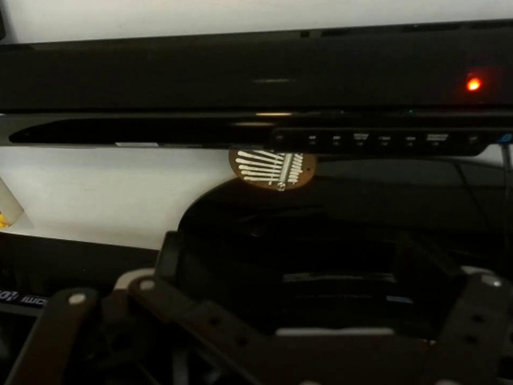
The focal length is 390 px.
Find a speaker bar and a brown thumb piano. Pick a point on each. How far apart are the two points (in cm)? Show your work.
Speaker bar: at (173, 79), depth ≈ 24.4 cm
Brown thumb piano: at (274, 170), depth ≈ 31.2 cm
Difference in the image plane ≈ 8.9 cm
Depth difference = 31.2 − 24.4 = 6.8 cm
Distance = √(difference in the image plane² + depth difference²) = √(8.9² + 6.8²) = 11.2 cm
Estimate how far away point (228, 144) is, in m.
0.246
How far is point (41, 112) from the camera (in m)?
0.260
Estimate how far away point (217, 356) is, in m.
0.080
